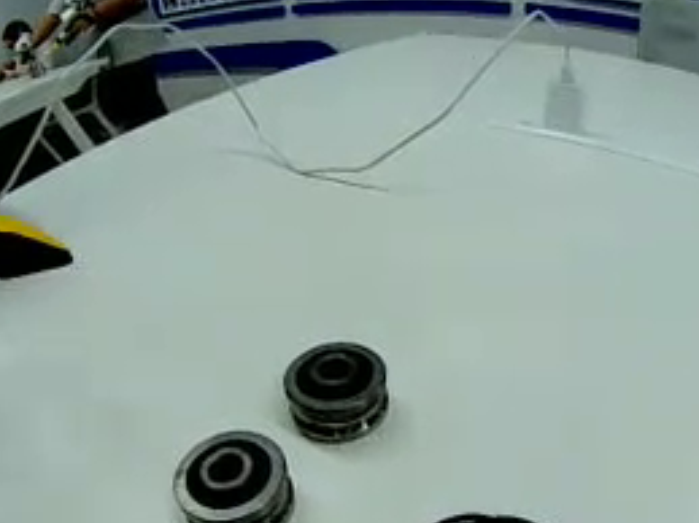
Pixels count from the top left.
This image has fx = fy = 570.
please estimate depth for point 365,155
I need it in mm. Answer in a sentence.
Along the camera's viewing axis, point 365,155 is 506 millimetres out.
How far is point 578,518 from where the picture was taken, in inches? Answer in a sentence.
Seen from the camera, point 578,518 lies at a depth of 6.7 inches.
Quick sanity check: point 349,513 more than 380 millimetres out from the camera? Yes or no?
no
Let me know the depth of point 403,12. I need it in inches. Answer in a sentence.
Measured from the camera, point 403,12 is 95.0 inches away.
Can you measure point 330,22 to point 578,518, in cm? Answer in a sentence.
Measured in 3D, the distance from point 330,22 to point 578,518 is 281.8 centimetres.
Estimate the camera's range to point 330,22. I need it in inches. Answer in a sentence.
The depth of point 330,22 is 105.1 inches.
